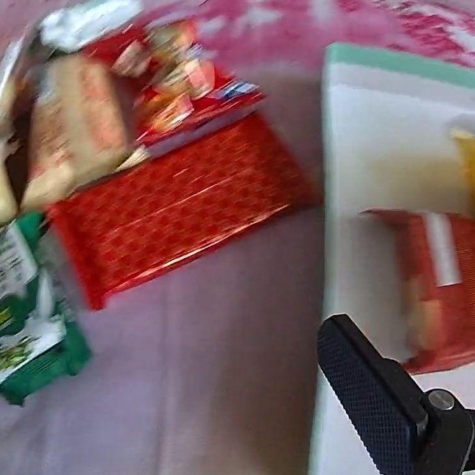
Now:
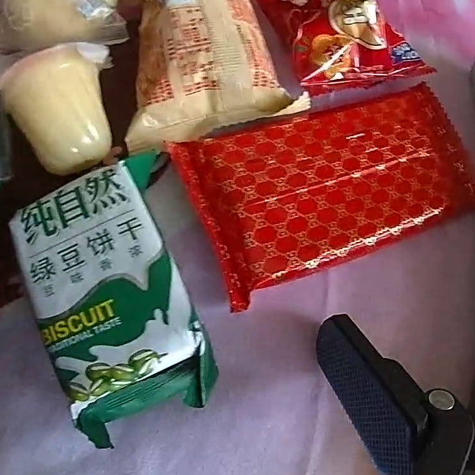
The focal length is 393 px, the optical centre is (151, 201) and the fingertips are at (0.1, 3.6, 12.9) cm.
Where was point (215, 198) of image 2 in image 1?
[78, 236]
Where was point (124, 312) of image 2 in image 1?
[14, 315]
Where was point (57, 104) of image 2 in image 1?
out of view
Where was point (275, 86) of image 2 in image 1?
[115, 148]
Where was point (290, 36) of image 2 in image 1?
[133, 103]
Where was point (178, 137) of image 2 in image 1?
[55, 198]
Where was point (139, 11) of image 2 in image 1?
[28, 105]
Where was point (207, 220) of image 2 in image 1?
[72, 252]
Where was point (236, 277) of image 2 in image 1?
[94, 288]
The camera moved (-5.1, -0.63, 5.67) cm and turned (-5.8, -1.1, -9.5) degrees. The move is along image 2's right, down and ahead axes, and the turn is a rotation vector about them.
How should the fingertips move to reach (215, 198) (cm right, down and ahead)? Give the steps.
Match in image 1: (78, 236)
Lens distortion: small
Without the rotation = (78, 236) rotated by (5.8, 1.1, 9.5) degrees = (84, 184)
Parallax in x = 84 - 215 = -131 px
Pixels from centre = 84 - 151 = -67 px
Depth = (focal length * move right - pixels from centre * move ahead) / parallax = (393 * (-5.1) - (-67) * 5.67) / (-131) = (-2004.3 - (-379.89)) / (-131) = -1624.41 / (-131) = 12.4 cm
Right of the camera = (x - centre x) * depth / focal length = (215 - 151) * 12.4 / 393 = 2.0 cm
Down from the camera = (y - centre y) * depth / focal length = (198 - 201) * 12.4 / 393 = -0.1 cm
Offset = (right, down, depth) - fingertips = (2.0, -0.1, 12.4) - (0.1, 3.6, 12.9) = (1.9, -3.7, -0.5) cm
Would the fingertips close on that exact spot? no
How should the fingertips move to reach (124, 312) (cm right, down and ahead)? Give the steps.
Match in image 1: (14, 315)
Lens distortion: too large to triangulate
Depth by eye: about 9.6 cm
Right of the camera = (x - centre x) * depth / focal length = (124 - 151) * 9.6 / 393 = -0.7 cm
Down from the camera = (y - centre y) * depth / focal length = (312 - 201) * 9.6 / 393 = 2.7 cm
Offset = (right, down, depth) - fingertips = (-0.7, 2.7, 9.6) - (0.1, 3.6, 12.9) = (-0.8, -0.9, -3.3) cm
Would the fingertips close on that exact spot? maybe
